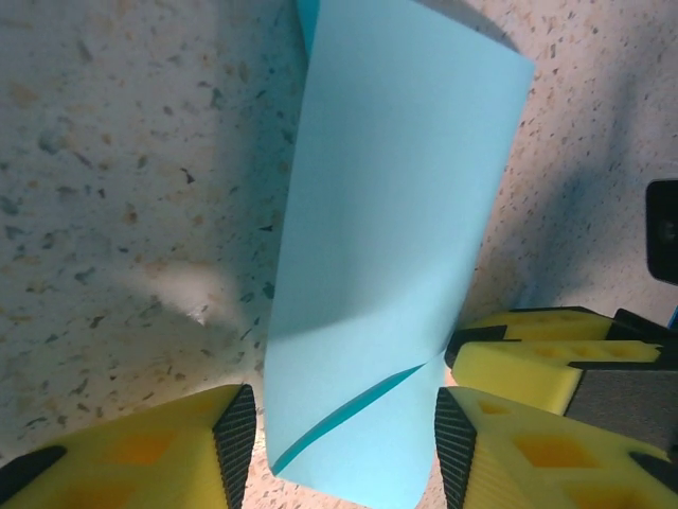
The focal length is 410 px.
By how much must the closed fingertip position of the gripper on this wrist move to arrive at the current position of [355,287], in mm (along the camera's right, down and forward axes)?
(3, -25, 23)

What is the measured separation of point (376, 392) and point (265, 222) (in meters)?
0.078

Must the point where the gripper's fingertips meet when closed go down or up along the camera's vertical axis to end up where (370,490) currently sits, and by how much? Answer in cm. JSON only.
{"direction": "down", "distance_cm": 6.1}

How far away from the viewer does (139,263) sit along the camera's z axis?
7.8 centimetres

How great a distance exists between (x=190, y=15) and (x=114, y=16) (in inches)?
0.46

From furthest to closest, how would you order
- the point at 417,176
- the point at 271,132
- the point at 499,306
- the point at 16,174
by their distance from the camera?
the point at 499,306 → the point at 417,176 → the point at 271,132 → the point at 16,174

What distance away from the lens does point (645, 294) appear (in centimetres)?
36.4

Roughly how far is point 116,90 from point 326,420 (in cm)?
10.6

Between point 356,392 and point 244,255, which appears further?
point 356,392

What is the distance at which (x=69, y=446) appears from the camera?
0.208ft

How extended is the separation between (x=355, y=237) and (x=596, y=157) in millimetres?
149

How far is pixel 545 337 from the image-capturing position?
6.32 inches

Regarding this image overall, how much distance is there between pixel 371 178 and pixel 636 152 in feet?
0.640

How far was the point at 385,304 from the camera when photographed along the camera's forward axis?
12.6cm

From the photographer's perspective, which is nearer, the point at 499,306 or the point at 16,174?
the point at 16,174

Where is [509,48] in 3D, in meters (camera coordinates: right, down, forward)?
(0.051, -0.062, 0.123)

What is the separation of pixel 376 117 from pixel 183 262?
0.183 ft

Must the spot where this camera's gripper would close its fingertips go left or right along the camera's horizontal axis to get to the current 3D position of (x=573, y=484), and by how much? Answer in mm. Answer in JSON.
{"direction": "right", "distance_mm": 31}

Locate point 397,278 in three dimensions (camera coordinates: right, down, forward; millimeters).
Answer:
(18, 7, 125)

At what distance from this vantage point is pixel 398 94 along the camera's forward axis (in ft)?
0.331

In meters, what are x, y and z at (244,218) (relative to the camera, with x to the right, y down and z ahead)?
(-0.020, -0.008, 0.089)

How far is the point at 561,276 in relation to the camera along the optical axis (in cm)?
21.9

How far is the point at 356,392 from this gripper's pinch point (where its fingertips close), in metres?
0.042

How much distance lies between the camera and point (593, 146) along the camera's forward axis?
0.186m

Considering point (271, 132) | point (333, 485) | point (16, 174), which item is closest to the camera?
point (16, 174)

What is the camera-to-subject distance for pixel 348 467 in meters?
0.147

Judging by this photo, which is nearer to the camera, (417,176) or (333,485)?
(417,176)
